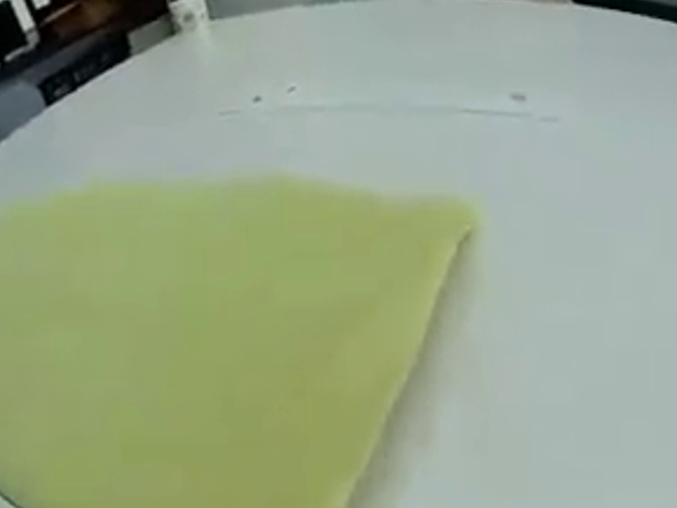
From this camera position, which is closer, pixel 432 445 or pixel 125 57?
pixel 432 445

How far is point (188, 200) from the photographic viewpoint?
1.017 feet

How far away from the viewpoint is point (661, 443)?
13.7cm

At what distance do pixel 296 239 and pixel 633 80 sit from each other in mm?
400

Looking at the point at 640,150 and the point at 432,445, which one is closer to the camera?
the point at 432,445

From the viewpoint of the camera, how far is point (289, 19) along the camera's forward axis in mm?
845

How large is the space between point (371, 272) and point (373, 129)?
0.551 feet

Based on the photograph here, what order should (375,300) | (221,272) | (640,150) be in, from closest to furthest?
(375,300) < (221,272) < (640,150)

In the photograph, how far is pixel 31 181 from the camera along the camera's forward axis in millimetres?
437

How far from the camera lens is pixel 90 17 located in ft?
6.600

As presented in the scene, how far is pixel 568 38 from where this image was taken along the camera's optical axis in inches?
21.51

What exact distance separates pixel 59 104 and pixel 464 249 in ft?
2.535

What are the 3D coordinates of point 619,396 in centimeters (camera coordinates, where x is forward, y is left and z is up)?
(15.5, -10.5, -4.6)

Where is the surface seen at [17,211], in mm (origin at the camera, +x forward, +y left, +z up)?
(366, 274, 48)

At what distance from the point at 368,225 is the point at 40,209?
27.9 centimetres

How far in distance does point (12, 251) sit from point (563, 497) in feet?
1.204

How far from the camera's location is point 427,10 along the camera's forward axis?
74.4 cm

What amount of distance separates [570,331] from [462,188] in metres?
0.116

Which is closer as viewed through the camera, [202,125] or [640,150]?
[640,150]

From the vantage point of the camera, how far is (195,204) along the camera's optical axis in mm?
302

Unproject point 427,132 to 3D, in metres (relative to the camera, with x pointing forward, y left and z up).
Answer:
(0.343, -0.065, 0.087)

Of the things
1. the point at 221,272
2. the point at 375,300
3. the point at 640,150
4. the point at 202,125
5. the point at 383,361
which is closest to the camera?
the point at 383,361

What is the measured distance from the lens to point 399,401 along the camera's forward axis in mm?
168
